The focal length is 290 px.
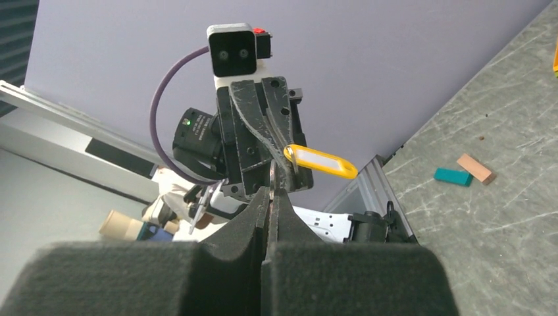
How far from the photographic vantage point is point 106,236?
263.9 cm

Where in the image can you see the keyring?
(272, 176)

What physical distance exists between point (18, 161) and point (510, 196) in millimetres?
3757

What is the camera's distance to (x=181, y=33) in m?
0.61

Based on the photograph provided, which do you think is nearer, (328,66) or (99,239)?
(328,66)

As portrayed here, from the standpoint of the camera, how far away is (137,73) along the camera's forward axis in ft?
2.18

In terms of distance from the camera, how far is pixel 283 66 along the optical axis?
2.190 feet

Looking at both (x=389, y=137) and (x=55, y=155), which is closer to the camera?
(x=389, y=137)

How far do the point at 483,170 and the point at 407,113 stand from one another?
0.873ft

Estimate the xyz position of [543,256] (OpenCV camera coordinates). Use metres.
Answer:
(0.374, 0.144, 0.407)

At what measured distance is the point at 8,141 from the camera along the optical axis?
276.5cm

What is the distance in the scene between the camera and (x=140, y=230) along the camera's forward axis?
2.71 meters

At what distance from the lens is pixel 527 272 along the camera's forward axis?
416 mm

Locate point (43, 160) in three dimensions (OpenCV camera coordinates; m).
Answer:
(-2.460, 0.044, 2.889)

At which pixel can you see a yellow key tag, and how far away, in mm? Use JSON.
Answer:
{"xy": [322, 162], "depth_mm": 171}

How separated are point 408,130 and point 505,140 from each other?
263 mm

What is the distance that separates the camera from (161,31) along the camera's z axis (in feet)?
2.01

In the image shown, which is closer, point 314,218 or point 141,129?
point 314,218

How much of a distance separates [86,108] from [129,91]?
131 millimetres
